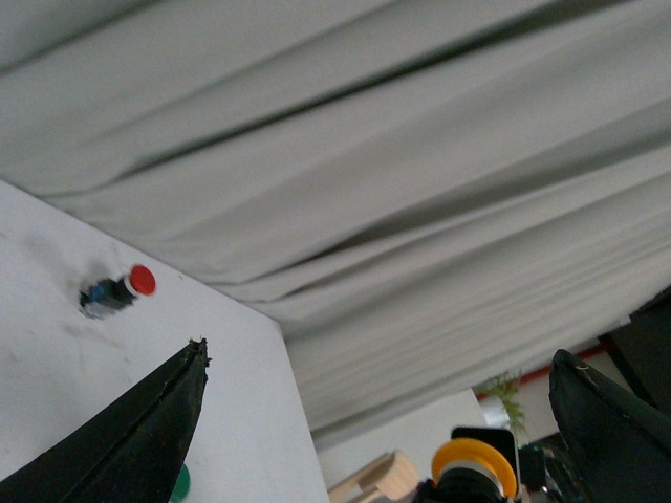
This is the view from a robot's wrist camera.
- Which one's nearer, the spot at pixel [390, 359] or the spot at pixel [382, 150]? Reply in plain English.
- Between the spot at pixel [382, 150] and the spot at pixel [390, 359], the nearer to the camera turns out to be the spot at pixel [382, 150].
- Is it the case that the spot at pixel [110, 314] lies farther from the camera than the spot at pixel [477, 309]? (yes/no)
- no
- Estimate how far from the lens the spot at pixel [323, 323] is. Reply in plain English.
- The z-distance from the camera to the spot at pixel [323, 323] is 105.4 cm.
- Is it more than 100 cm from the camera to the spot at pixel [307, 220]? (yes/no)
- no
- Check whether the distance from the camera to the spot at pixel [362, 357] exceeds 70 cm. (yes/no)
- yes
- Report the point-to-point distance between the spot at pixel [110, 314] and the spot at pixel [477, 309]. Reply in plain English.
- Taking depth into account, the spot at pixel [110, 314] and the spot at pixel [477, 309] are 94.8 cm apart.
